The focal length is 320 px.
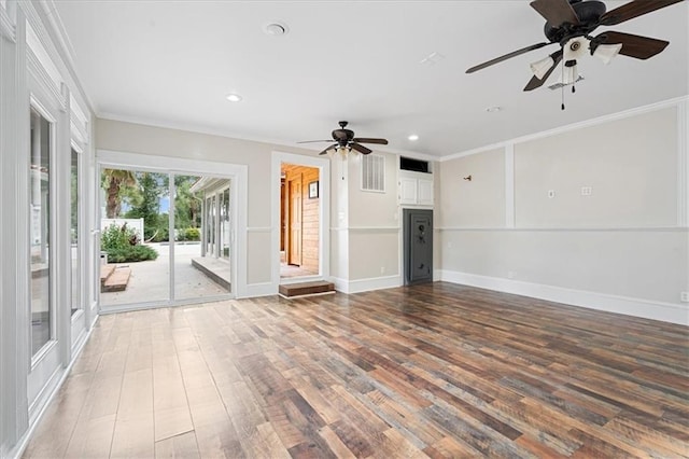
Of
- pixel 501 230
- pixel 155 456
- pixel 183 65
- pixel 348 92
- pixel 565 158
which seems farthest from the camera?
pixel 501 230

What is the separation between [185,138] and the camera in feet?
16.4

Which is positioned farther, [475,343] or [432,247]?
[432,247]

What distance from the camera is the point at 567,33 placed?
7.22ft

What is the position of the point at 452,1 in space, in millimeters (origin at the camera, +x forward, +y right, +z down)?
(2254, 759, -1597)

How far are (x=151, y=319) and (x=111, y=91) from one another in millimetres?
2821

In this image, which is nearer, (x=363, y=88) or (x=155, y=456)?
(x=155, y=456)

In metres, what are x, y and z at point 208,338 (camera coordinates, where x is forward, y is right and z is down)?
(3.47, -1.47, 1.18)

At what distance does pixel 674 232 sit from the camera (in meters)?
4.04

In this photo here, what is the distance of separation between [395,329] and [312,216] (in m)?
4.67

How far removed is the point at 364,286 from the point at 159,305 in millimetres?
3399

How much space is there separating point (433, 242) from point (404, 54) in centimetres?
484

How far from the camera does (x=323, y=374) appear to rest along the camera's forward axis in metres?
2.63

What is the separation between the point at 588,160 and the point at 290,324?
194 inches

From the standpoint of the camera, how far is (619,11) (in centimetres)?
195

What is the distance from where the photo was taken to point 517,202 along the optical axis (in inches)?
228

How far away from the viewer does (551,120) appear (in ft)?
15.6

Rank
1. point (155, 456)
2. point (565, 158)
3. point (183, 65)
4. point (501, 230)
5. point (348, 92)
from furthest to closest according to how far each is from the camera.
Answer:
1. point (501, 230)
2. point (565, 158)
3. point (348, 92)
4. point (183, 65)
5. point (155, 456)

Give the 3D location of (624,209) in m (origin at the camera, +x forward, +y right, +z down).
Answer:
(4.47, 3.90, -0.28)

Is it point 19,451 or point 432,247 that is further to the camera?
point 432,247

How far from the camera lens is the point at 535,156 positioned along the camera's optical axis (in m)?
5.48

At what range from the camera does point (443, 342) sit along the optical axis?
3350mm

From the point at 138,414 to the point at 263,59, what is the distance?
2.99m
